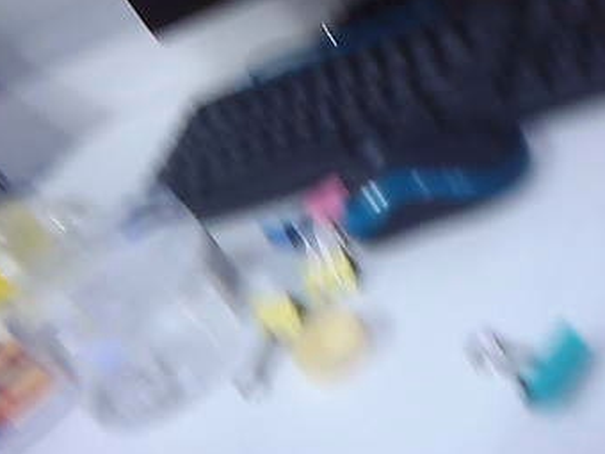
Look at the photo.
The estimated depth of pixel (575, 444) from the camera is 24.6 centimeters.
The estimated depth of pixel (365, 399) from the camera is 31.8 centimeters.
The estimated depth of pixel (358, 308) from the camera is 36.6 centimeters.
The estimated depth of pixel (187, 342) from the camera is 38.7 centimeters.
